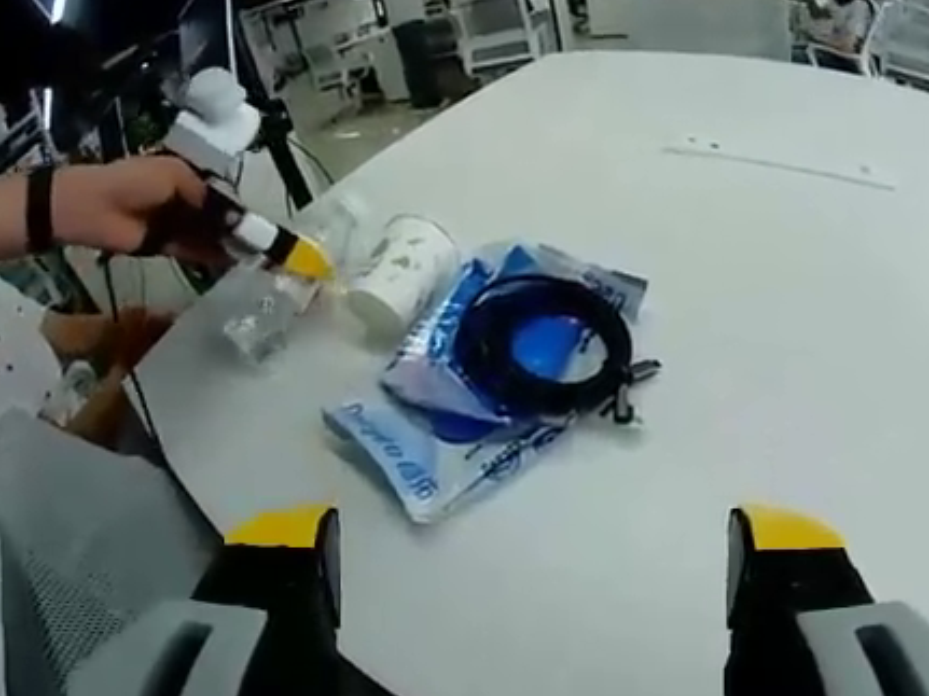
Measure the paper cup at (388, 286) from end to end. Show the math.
Actual size ≈ 9.2 cm
Edges: (362, 320), (436, 227)
Size in the image = sqrt((436 - 362)^2 + (320 - 227)^2) = 119 px
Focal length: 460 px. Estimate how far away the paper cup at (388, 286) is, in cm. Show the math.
Distance = focal length * actual size / size in the image = 460 * 9.2 / 119 = 35.6 cm
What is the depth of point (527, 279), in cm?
32.1
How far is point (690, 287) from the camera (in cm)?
32.8
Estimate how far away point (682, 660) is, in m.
0.150
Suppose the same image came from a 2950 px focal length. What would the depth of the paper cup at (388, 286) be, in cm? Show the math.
Distance = focal length * actual size / size in the image = 2950 * 9.2 / 119 = 228.1 cm
